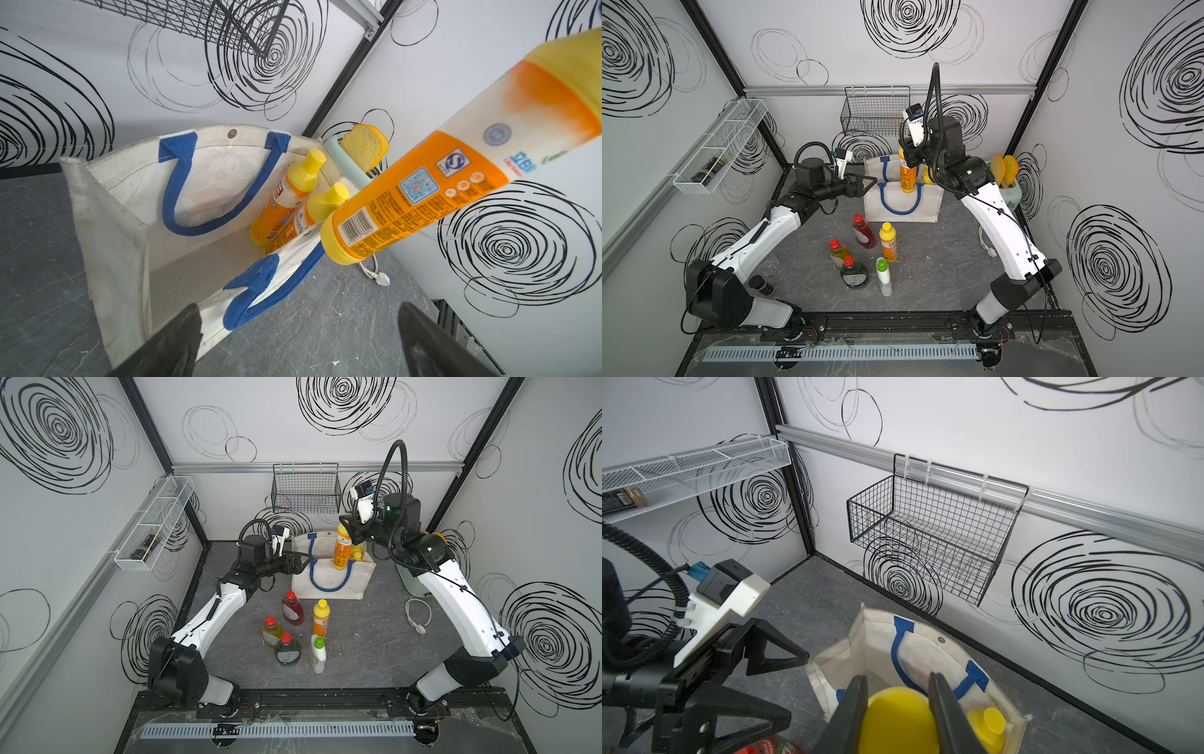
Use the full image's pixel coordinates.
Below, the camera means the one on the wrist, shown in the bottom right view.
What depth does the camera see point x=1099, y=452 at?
approximately 297 millimetres
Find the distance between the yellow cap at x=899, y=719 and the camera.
approximately 81 millimetres
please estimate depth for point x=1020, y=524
approximately 413 millimetres
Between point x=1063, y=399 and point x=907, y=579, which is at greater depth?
point x=907, y=579
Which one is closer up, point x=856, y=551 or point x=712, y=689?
point x=712, y=689
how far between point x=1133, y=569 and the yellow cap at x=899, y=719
approximately 481 millimetres
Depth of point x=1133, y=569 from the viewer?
approximately 351 millimetres
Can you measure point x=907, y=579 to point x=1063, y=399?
approximately 512 millimetres
